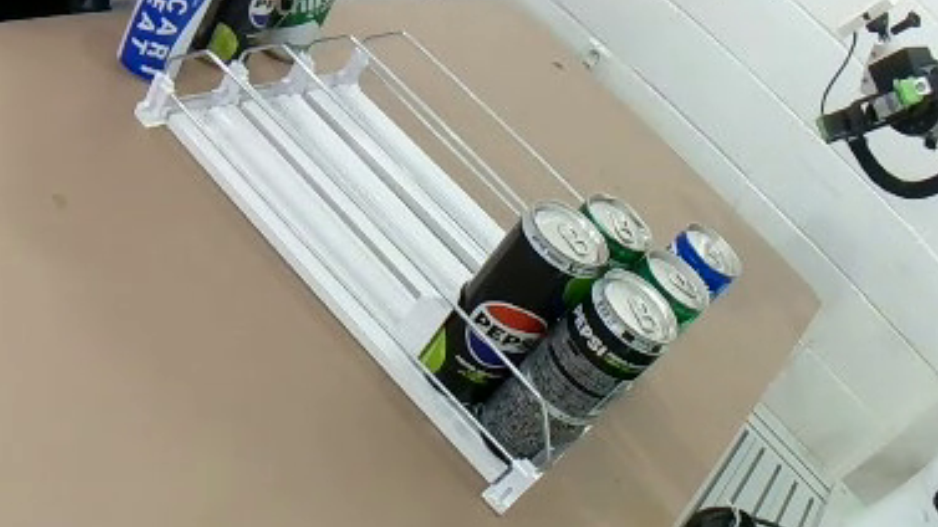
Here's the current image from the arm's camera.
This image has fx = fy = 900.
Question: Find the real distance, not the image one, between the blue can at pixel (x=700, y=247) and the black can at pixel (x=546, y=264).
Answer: 16.8 centimetres

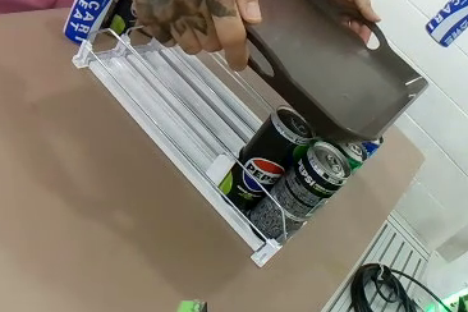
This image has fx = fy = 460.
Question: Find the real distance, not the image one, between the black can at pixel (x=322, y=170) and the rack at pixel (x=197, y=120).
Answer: 24.2 centimetres

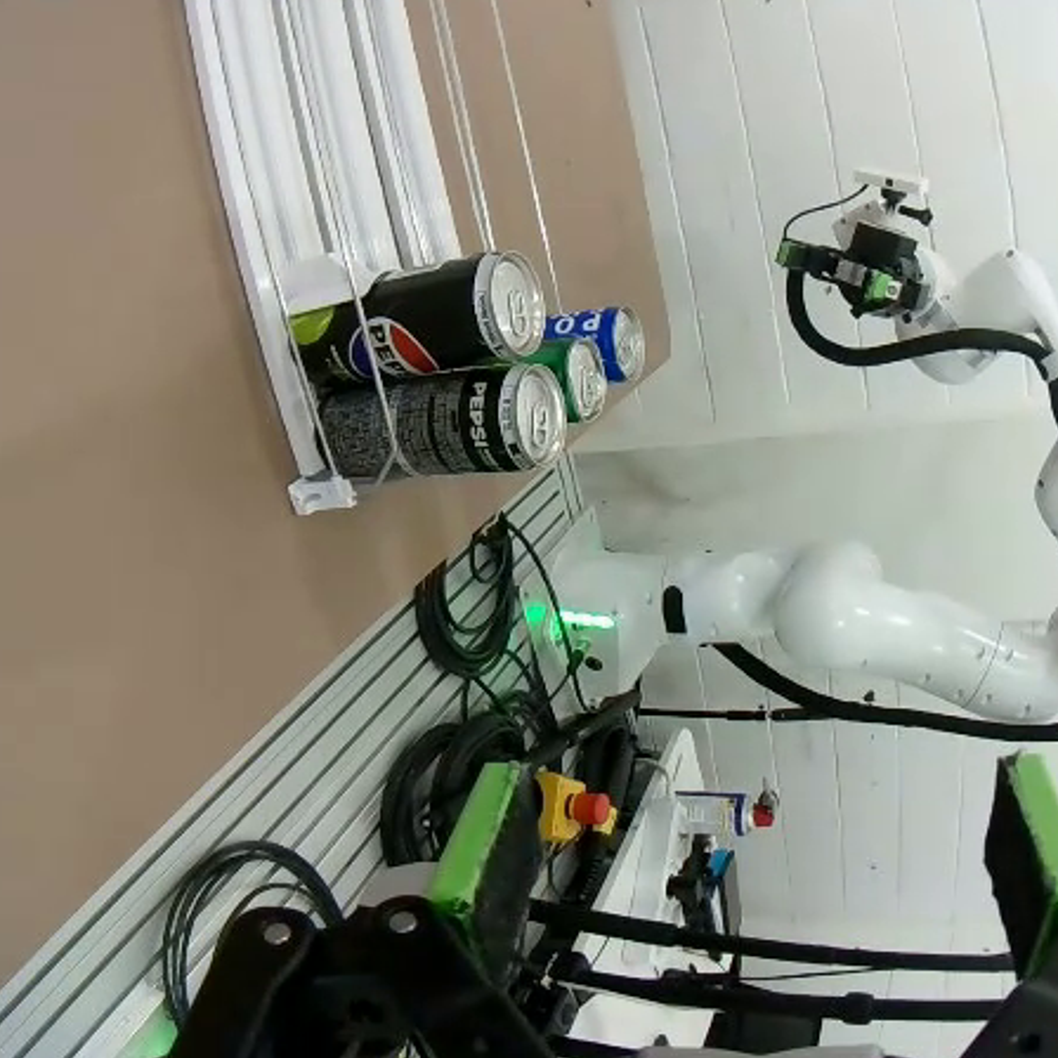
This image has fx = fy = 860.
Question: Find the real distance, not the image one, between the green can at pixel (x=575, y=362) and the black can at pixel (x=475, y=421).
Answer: 9.4 centimetres

